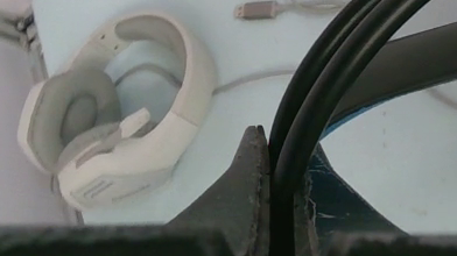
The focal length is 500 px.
(1) For my lab report, what is the width of the white headphones in cm? Format: JSON
Solution: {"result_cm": 18.3}
(2) What is the depth value of the white headphones in cm? Format: JSON
Solution: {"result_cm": 44.7}
